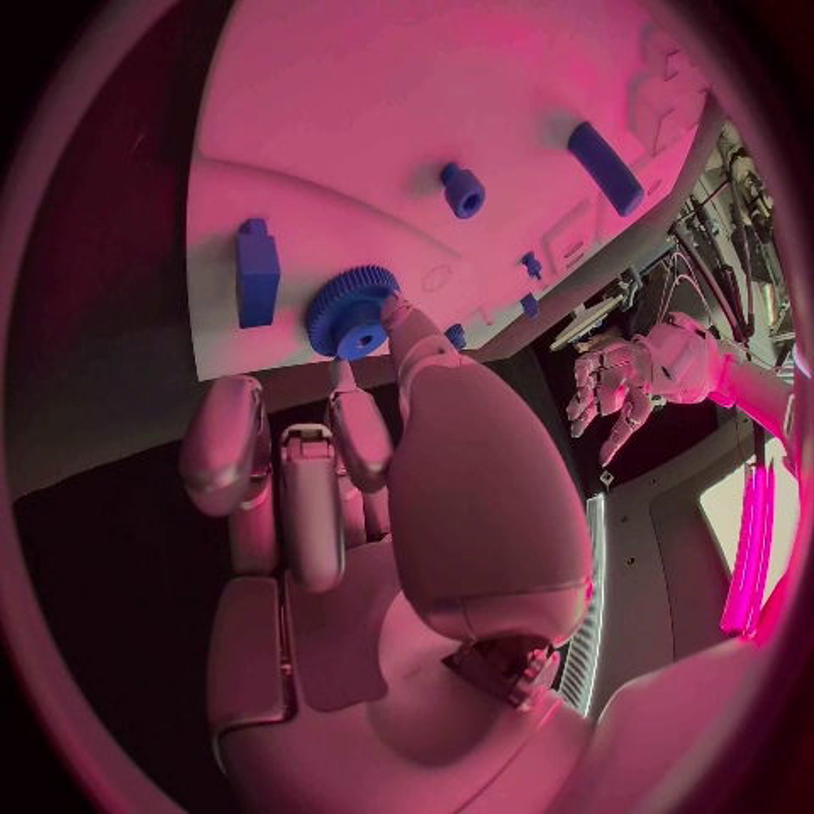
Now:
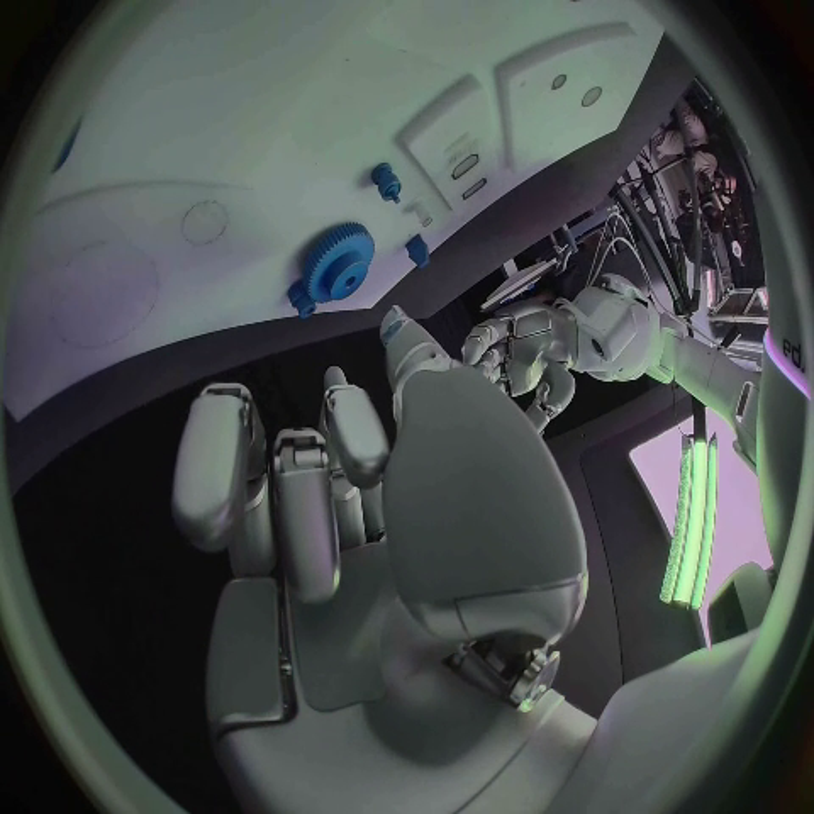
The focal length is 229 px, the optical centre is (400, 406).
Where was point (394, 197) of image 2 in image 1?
[536, 272]
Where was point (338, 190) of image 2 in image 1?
[503, 264]
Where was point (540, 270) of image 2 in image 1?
[606, 307]
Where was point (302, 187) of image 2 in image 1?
[488, 260]
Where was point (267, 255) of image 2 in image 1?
[450, 300]
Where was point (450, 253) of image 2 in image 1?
[543, 302]
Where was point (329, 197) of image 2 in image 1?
[497, 267]
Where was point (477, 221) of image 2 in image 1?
[567, 276]
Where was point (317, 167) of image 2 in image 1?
[501, 249]
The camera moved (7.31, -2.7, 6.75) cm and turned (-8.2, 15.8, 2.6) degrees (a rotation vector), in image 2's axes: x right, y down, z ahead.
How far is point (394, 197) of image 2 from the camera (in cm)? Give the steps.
Match in image 1: (536, 272)
Lens distortion: too large to triangulate
Depth by eye ≈ 11.7 cm
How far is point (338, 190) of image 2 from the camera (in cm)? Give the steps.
Match in image 1: (503, 264)
Lens distortion: too large to triangulate
Depth by eye ≈ 11.0 cm
